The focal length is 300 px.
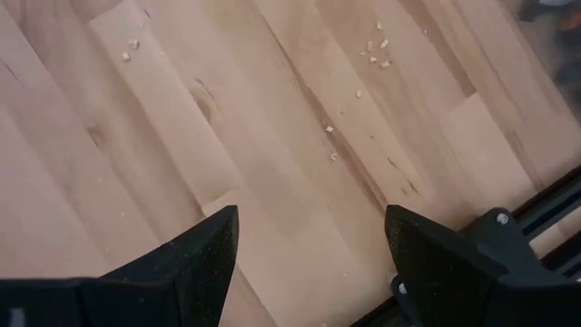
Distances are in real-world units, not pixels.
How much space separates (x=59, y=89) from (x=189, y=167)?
0.424ft

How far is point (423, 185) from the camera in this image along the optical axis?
272mm

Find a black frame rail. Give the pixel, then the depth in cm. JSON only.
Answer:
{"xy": [526, 226], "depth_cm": 26.4}

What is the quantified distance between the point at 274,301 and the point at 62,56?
28.1 centimetres

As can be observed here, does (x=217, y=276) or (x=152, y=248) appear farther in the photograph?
(x=152, y=248)

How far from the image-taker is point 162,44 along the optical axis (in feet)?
0.845

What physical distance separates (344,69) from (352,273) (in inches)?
7.32

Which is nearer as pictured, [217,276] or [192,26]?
[217,276]

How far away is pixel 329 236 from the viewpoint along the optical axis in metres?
0.264

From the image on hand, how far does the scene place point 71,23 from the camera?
25.2cm

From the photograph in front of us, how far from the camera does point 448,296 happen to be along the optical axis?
72 millimetres

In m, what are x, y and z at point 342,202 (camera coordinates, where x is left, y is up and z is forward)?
(-0.049, -0.033, 0.266)

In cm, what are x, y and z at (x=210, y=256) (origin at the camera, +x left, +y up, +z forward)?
(2.0, -2.3, 7.5)

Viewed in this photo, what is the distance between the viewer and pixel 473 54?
0.280 m

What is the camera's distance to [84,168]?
0.822ft

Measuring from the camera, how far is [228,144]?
0.853ft

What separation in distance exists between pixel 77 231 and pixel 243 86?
0.619ft
